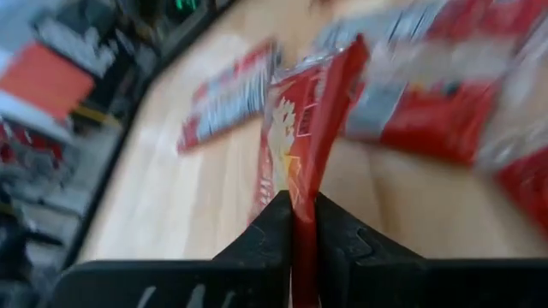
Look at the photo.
I'd like to know which is nearer the camera: point (400, 216) or the held bag located at (309, 146). Reply in plain English.
The held bag located at (309, 146) sits closer.
At what distance from the camera does point (134, 180) appear, in mm? Reply in plain English.
Approximately 438 millimeters.
Measured from the camera, is point (176, 113) farther than point (22, 81)? Yes or no?
No
how far between the held bag located at (309, 146) and point (134, 180)
(Unit: mm) Reply in plain English.
The distance is about 416 millimeters.
How far away does point (235, 185) sit from the point where this was shot, in mm? Reply in plain English.
The depth is 253 millimeters.
Please compute the straight-line distance between point (417, 206) and point (235, 185). (Unit: mm) Reply in plain English.
Close to 156 millimeters.
